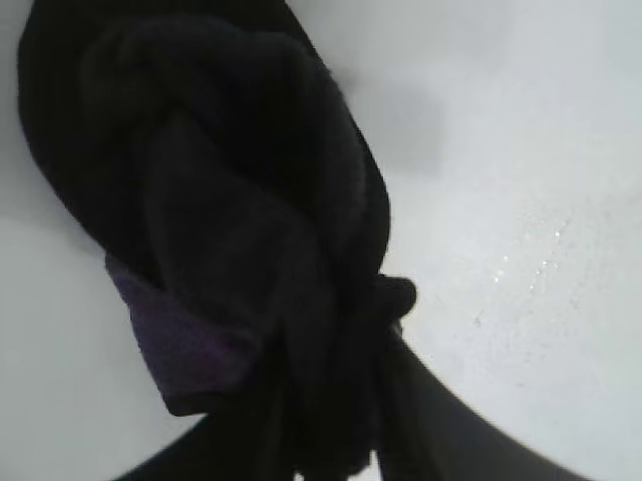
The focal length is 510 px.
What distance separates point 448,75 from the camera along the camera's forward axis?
17.1cm

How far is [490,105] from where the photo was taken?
0.175m

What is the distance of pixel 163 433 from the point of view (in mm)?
192

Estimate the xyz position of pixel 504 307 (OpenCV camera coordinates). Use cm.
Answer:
(6.7, 2.9, 19.4)

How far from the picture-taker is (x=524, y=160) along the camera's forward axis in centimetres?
18.0

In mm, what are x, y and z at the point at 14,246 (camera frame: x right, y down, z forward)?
(-99, 5, 167)

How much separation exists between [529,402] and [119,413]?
156 mm

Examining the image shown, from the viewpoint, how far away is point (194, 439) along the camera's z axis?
74mm

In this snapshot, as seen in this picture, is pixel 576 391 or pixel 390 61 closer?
pixel 390 61

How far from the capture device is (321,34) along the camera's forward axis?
162mm

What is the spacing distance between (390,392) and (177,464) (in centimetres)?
3.6

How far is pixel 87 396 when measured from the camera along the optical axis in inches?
7.27

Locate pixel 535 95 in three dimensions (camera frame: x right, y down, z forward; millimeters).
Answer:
(71, -45, 175)

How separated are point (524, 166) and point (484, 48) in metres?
0.043

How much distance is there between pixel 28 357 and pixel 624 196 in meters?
0.216

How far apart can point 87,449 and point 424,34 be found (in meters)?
0.189

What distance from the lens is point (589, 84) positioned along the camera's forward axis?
0.176m

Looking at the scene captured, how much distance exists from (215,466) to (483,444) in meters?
0.036

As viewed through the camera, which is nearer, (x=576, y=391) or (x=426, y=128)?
(x=426, y=128)

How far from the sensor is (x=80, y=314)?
176 millimetres

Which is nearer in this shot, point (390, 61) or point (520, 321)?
point (390, 61)
